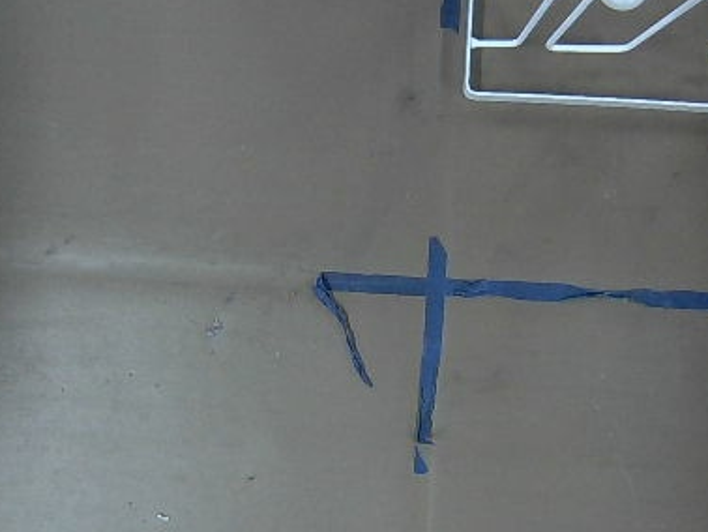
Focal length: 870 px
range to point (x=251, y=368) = 18.4 in
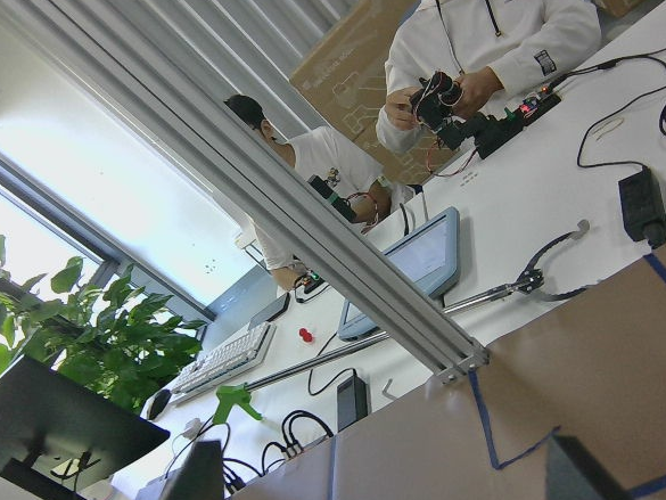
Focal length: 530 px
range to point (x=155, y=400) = 63.3 in
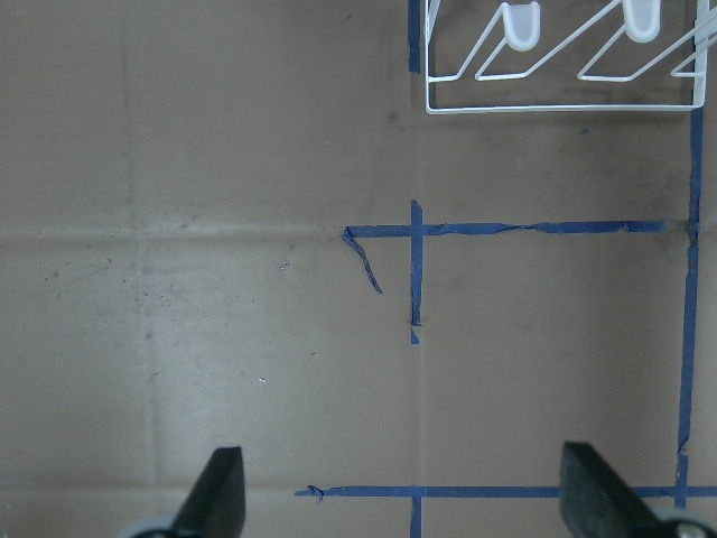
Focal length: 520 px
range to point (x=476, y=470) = 18.6 in
